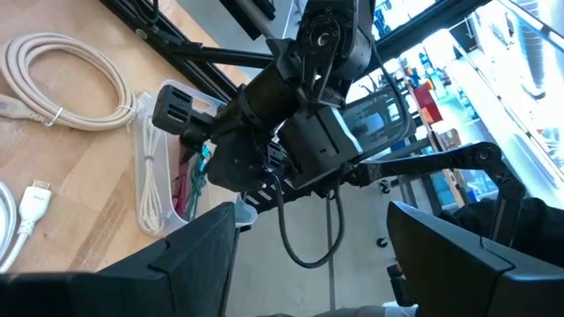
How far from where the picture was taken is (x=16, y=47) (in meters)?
0.301

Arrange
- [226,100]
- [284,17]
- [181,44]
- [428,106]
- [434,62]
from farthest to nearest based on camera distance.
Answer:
[434,62] > [428,106] > [284,17] > [226,100] > [181,44]

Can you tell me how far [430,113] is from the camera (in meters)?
4.074

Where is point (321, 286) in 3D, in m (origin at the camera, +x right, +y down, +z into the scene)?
(0.271, 0.916, 2.080)

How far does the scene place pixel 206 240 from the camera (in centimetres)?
7.8

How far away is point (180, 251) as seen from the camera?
6.7 cm

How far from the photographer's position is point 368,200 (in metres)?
3.616

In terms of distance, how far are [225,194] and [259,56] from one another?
0.801 ft

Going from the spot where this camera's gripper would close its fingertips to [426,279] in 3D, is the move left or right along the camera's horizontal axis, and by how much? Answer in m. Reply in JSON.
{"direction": "right", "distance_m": 0.032}

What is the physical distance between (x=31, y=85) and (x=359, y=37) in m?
0.332

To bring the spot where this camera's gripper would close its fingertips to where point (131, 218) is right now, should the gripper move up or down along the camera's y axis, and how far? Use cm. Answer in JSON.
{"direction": "down", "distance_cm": 5.0}

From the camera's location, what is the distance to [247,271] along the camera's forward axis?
157.0cm

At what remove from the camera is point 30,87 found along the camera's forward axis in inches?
11.49

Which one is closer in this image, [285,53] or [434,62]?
[285,53]

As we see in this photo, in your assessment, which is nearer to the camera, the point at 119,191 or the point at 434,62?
the point at 119,191

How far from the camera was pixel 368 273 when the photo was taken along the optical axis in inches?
108.78

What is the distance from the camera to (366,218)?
3.293 meters

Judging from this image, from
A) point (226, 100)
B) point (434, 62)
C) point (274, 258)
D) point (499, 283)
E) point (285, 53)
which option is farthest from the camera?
point (434, 62)

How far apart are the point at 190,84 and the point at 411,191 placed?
387.9 centimetres

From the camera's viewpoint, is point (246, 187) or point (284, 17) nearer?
point (246, 187)

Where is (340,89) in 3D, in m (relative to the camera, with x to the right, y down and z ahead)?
(0.053, -0.068, 0.270)

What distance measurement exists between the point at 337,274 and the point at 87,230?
7.529 ft

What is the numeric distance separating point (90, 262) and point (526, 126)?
212.32 inches

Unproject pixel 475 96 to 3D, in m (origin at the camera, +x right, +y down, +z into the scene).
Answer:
(3.024, -1.030, 4.468)

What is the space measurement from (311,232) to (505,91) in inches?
157.84

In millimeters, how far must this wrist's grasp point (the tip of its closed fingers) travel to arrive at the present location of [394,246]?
32

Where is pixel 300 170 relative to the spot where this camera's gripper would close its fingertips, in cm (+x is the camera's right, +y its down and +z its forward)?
(0.6, -1.1, 16.2)
